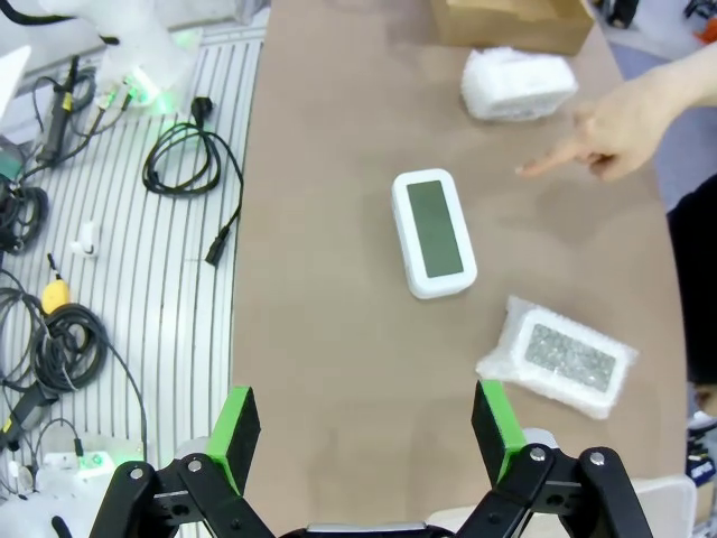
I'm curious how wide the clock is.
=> approximately 2.9 inches
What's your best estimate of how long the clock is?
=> approximately 5.6 inches
